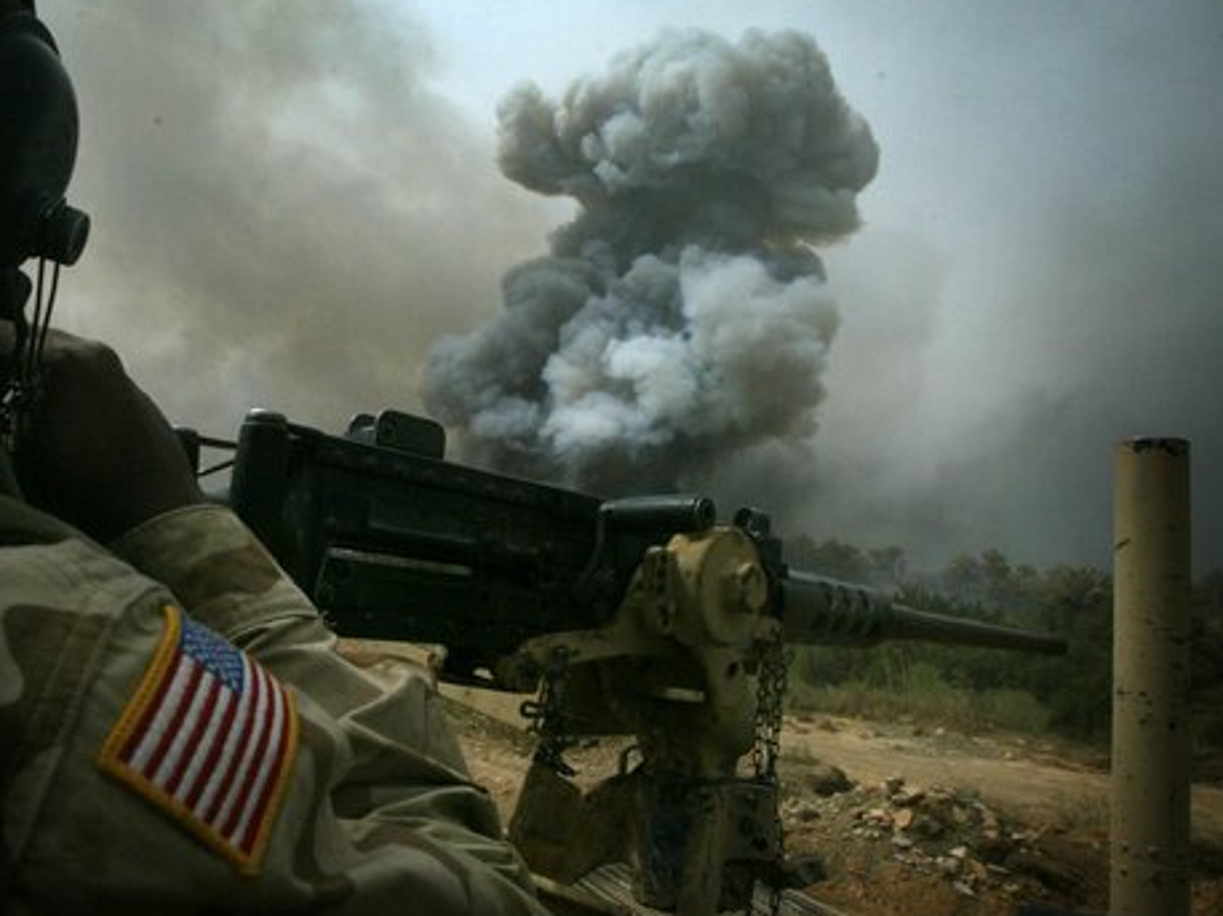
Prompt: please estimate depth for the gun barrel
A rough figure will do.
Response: 166cm

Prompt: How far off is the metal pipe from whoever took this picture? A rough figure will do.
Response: 120cm

